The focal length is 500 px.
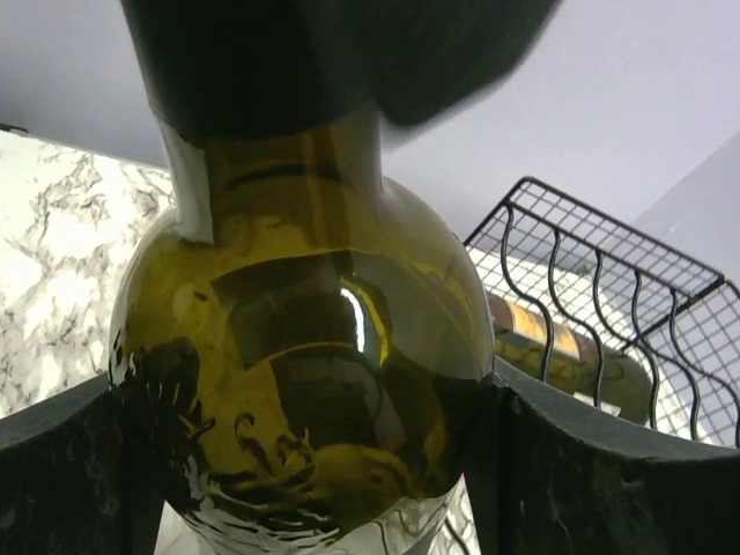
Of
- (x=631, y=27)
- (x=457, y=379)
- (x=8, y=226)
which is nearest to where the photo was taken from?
(x=457, y=379)

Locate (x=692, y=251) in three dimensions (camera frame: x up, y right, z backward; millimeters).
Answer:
(29, 363, -588)

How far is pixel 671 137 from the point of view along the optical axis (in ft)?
1.800

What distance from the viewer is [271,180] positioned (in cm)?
7.4

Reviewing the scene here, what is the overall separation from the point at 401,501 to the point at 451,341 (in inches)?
1.23

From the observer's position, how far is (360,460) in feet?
0.282

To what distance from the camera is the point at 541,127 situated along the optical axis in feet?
1.612

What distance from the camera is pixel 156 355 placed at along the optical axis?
0.275 ft

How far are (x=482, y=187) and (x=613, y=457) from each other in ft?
1.610

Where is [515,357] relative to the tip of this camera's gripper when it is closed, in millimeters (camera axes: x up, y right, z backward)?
(-31, 107, -176)

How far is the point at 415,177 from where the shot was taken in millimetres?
498

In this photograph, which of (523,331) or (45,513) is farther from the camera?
(523,331)

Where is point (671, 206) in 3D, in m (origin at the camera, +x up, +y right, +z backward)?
(0.084, 0.356, -0.615)

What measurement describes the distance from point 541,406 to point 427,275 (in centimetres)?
3.1

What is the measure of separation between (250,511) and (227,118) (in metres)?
0.065

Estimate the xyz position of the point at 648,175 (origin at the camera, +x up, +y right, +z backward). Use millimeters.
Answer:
(116, 314, -587)

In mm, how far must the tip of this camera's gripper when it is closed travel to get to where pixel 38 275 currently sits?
205

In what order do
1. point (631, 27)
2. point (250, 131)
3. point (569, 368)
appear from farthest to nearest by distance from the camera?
point (631, 27)
point (569, 368)
point (250, 131)

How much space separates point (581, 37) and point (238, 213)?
1.462 ft

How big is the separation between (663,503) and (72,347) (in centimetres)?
26.9

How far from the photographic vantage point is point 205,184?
0.075 m

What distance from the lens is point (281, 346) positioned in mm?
80

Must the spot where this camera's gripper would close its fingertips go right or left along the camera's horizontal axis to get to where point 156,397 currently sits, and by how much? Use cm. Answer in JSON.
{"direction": "left", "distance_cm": 2.2}

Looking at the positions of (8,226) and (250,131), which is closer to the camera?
(250,131)

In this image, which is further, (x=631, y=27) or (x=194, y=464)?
(x=631, y=27)

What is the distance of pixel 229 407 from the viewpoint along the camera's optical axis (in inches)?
3.20

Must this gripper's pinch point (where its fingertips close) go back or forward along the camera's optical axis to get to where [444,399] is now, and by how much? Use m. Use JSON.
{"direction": "back", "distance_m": 0.056}
